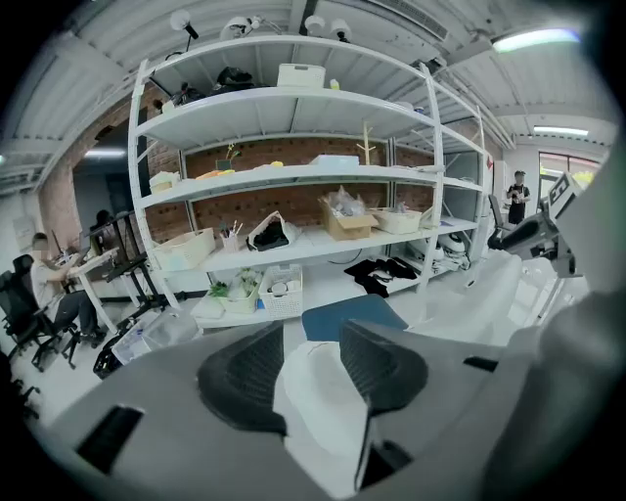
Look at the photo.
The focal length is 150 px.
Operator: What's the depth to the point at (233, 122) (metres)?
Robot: The camera is separated from the point at (233, 122) by 0.699 metres.
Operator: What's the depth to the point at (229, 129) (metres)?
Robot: The camera is separated from the point at (229, 129) by 0.778 metres.
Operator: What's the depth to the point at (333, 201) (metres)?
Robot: The camera is separated from the point at (333, 201) by 0.924 metres.
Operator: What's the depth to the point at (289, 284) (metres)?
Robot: The camera is separated from the point at (289, 284) by 0.974 metres.
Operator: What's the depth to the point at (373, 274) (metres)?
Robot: The camera is separated from the point at (373, 274) by 1.217 metres.
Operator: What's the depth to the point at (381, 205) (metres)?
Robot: The camera is separated from the point at (381, 205) by 1.504 metres.
